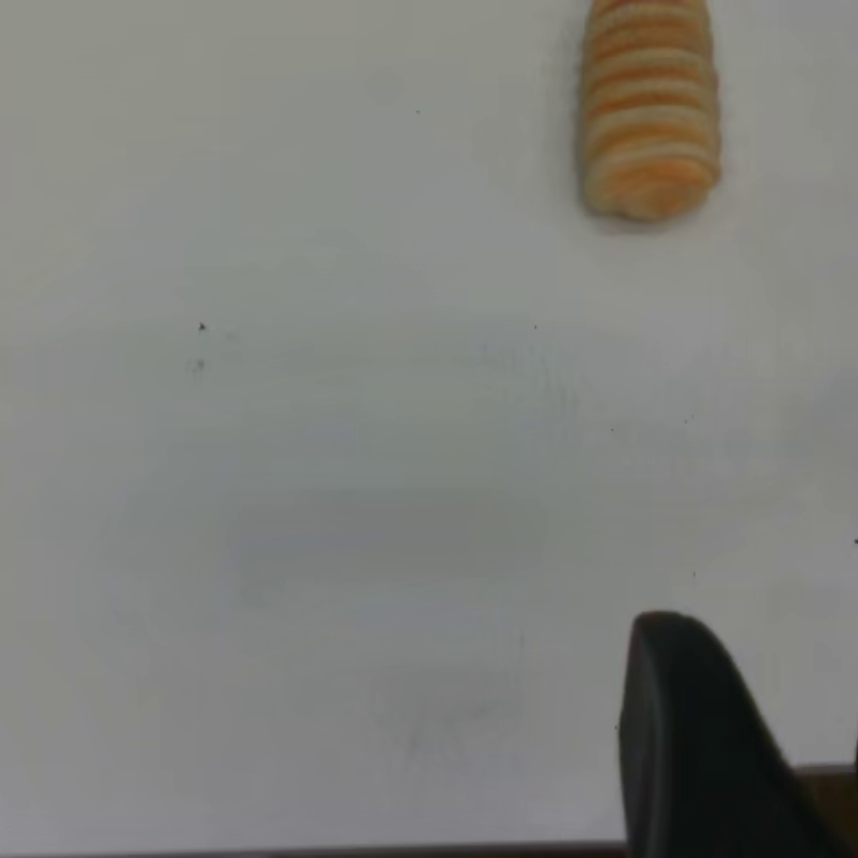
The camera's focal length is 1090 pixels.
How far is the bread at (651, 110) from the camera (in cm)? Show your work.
Real size ≈ 6.2 cm
Endpoints: (581, 110), (717, 110)
Size in pixels = 717 - 581 = 136 px
Depth = focal length × real size / size in pixels = 1090 × 6.2 / 136 = 49.7 cm
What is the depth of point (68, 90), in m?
0.583
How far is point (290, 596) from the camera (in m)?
0.452
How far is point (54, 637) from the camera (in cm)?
44.9
